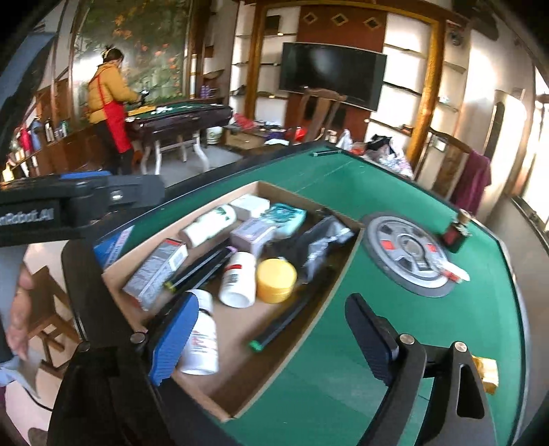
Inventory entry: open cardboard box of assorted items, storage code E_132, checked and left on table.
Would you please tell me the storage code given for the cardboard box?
E_132
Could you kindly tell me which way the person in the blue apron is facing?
The apron is red; they face right.
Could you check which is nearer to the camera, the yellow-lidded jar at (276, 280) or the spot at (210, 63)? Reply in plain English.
The closer one is the yellow-lidded jar at (276, 280).
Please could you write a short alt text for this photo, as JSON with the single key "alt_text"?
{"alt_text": "A gripper reaches towards an open cardboard box of bottles, pens and packets on a green-topped table, with a person working in the background."}
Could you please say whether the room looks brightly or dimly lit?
Brightly lit
